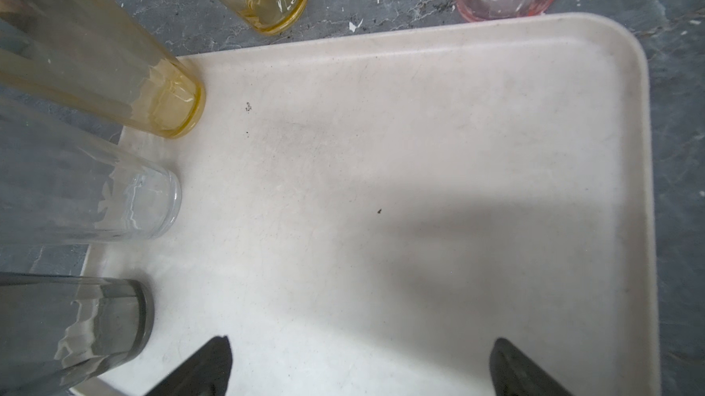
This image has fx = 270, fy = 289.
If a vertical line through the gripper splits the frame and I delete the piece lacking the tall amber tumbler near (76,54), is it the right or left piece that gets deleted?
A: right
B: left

A

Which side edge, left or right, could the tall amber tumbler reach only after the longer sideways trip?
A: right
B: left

A

